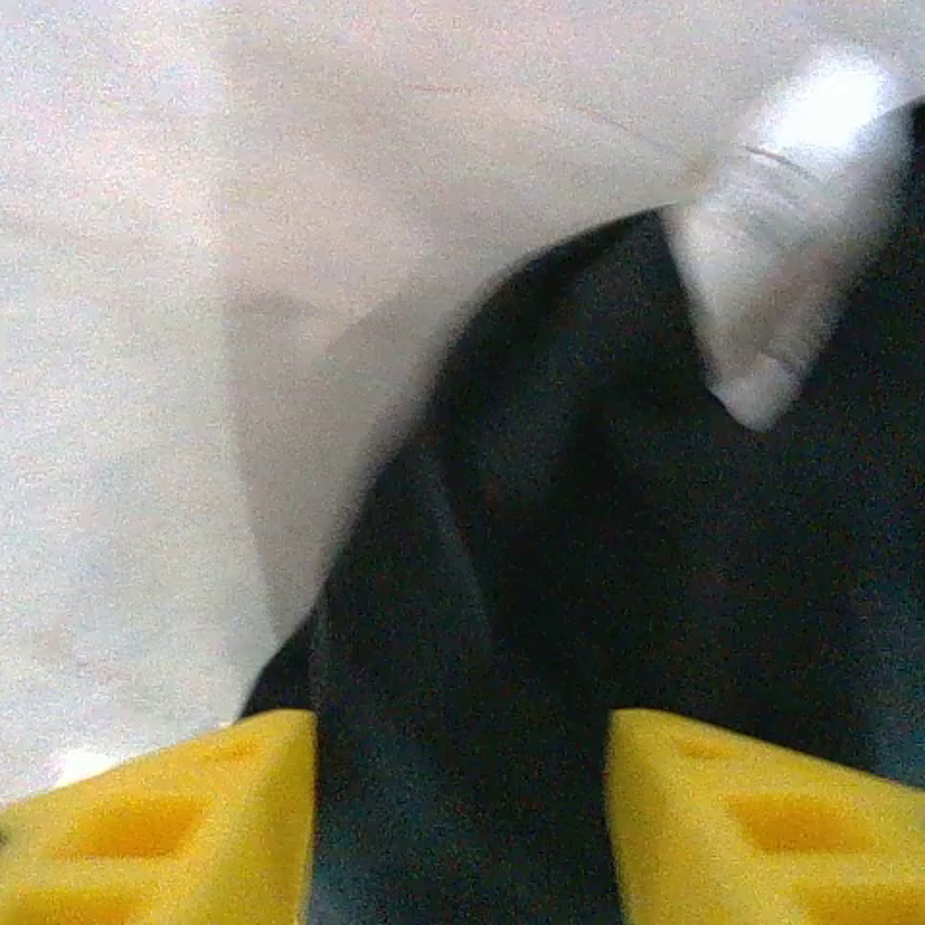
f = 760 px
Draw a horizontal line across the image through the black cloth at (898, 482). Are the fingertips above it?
no
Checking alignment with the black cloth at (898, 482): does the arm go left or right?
right
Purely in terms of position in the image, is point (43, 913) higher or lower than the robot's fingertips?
lower
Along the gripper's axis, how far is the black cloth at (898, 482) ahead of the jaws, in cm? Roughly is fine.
10 cm
